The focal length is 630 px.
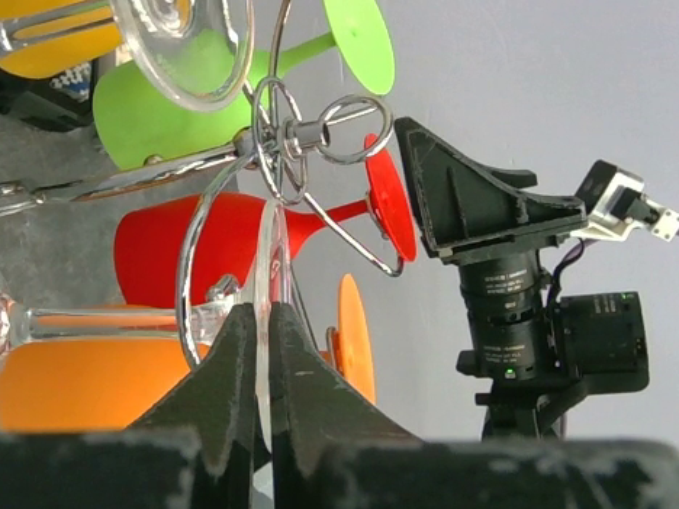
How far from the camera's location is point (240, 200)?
1.232ft

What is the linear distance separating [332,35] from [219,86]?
143 mm

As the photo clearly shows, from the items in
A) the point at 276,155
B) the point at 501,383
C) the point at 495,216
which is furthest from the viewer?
the point at 501,383

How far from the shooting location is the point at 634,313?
1.511ft

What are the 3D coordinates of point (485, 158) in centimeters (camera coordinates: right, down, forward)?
(18.2, -12.2, 81.2)

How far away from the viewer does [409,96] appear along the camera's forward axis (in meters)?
0.834

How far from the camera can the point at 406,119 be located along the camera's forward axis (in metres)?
0.471

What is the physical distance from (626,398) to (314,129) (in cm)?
67.3

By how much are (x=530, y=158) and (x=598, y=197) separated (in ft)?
1.127

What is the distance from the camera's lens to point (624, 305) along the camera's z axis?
0.463m

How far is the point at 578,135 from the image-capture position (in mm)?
774

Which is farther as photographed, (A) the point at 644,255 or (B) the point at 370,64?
(A) the point at 644,255

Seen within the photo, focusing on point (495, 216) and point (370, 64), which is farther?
point (495, 216)

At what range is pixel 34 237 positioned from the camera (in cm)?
52.6

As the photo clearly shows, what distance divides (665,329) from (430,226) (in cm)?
47.7

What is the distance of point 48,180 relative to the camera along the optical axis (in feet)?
1.805

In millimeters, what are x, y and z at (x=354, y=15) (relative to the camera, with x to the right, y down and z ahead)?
(7, -127, 331)

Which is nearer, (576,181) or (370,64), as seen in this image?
(370,64)

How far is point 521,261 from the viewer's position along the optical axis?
45.5 cm

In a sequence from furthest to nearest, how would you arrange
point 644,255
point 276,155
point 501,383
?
point 644,255 > point 501,383 > point 276,155

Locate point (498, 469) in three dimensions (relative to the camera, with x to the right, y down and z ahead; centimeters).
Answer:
(0.8, 1.1, 3.4)

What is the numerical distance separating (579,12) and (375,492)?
0.831 m

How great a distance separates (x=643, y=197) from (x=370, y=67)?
0.239 metres
